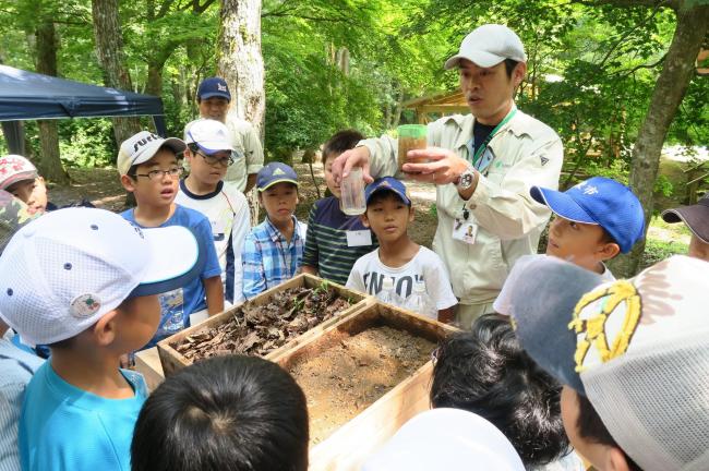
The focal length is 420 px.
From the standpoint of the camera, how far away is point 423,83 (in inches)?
406

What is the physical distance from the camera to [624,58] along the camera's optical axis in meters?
6.59

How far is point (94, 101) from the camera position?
805 cm

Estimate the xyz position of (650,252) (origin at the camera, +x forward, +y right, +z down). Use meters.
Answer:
(9.01, 6.36, 0.36)

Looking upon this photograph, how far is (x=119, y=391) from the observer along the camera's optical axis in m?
1.39

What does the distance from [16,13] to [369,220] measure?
1112 centimetres

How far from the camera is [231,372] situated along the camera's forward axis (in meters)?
1.04

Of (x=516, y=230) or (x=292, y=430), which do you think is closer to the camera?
(x=292, y=430)

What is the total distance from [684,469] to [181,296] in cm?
258

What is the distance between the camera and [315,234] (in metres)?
3.10

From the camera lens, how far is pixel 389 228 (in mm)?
2553

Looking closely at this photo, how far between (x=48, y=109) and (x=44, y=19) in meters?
4.09

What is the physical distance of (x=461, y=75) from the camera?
253cm

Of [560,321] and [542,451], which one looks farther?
[542,451]

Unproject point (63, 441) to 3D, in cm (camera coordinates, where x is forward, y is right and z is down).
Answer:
(117, -81, 58)

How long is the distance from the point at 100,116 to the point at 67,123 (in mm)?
11889

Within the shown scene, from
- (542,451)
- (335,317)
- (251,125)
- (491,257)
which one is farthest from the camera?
(251,125)

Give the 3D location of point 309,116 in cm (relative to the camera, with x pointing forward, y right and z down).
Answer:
(1006, -109, -286)

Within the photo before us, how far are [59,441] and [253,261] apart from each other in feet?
6.39

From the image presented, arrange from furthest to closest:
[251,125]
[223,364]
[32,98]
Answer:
[32,98] > [251,125] > [223,364]

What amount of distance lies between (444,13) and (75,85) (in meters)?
7.36

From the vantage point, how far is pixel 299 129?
1082 cm
